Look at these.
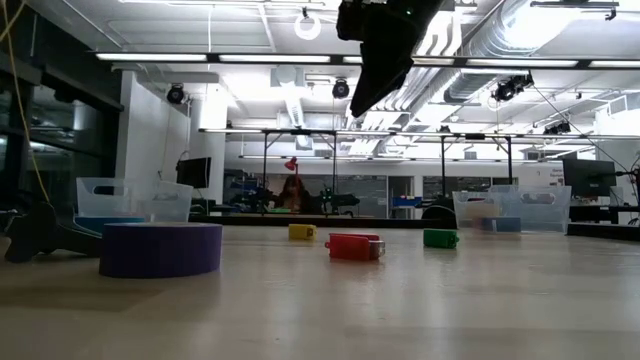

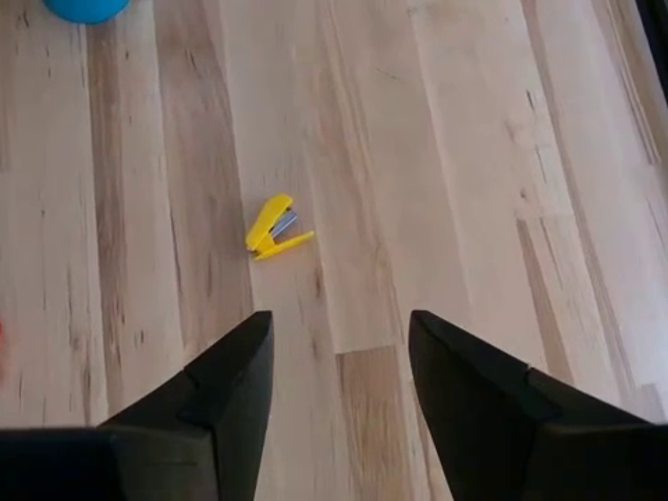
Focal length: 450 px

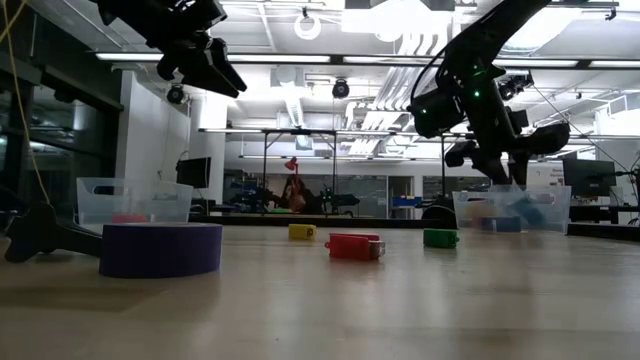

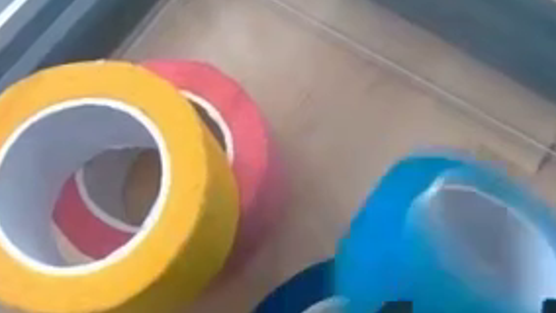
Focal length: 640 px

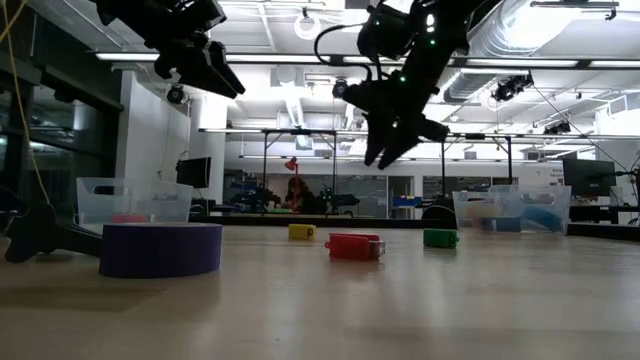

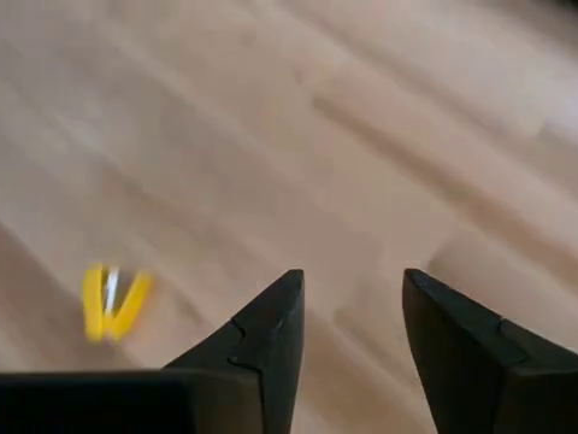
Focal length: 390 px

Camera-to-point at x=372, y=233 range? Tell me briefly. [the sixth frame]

Estimated at 21.4 centimeters.

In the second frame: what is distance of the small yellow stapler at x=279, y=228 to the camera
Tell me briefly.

About 27.1 centimeters from the camera.

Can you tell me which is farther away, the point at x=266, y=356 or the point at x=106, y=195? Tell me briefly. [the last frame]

The point at x=106, y=195 is the more distant one.

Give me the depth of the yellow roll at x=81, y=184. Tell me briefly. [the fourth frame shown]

About 17.6 centimeters.

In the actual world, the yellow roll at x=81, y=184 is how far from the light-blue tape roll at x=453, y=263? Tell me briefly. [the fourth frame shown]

9.8 centimeters or so.

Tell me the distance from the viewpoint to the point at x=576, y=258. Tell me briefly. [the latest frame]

It's 19.1 centimeters away.

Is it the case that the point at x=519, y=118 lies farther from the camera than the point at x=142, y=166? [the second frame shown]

Yes.

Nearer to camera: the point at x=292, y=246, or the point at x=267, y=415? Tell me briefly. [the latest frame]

The point at x=267, y=415 is the nearer one.

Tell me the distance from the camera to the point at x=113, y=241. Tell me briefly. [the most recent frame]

24.2 centimeters.

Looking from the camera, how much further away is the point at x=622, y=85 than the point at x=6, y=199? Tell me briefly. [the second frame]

Roughly 8.9 centimeters farther from the camera.

